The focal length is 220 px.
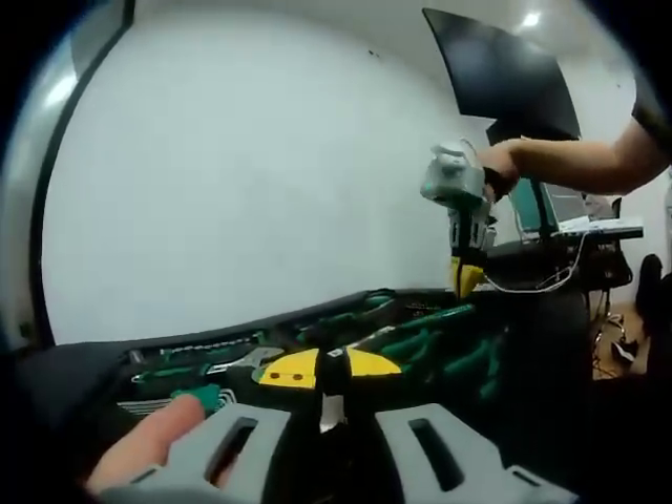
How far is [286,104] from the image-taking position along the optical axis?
72.8cm

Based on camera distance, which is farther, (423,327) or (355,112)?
(355,112)

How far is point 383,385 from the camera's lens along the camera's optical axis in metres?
0.069

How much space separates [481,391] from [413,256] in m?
0.929

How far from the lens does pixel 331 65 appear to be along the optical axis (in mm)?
894

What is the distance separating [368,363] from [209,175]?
68.5 centimetres

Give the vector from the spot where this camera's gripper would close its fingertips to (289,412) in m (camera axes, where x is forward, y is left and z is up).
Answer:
(-0.069, 0.013, 0.000)

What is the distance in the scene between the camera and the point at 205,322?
51.4 centimetres

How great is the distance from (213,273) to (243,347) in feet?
1.174

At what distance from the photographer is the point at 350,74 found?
3.138 ft

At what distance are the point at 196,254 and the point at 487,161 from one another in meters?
0.680

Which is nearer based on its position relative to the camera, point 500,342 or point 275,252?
point 500,342

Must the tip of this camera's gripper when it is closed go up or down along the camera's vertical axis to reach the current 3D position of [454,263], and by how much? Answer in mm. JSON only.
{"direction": "up", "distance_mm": 34}

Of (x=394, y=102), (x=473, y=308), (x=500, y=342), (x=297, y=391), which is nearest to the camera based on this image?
(x=297, y=391)

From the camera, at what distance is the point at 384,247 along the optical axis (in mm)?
902

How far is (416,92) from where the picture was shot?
4.178ft

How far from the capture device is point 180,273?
490 mm

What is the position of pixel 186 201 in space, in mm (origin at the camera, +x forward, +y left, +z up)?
(518, 443, 145)

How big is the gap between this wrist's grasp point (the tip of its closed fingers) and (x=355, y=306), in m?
0.336

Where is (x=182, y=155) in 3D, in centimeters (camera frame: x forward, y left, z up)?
(51.2, 48.8, 29.4)

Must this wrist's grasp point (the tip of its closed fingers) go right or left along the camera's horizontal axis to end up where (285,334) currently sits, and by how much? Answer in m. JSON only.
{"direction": "left", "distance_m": 0.084}

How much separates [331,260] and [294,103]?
65.4 cm

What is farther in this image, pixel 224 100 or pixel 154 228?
pixel 224 100

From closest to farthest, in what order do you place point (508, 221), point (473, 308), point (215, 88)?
point (473, 308) → point (215, 88) → point (508, 221)

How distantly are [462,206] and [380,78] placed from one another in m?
1.335

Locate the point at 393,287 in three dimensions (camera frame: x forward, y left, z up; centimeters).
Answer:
(90.8, -22.2, -15.0)

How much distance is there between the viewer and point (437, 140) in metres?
1.281
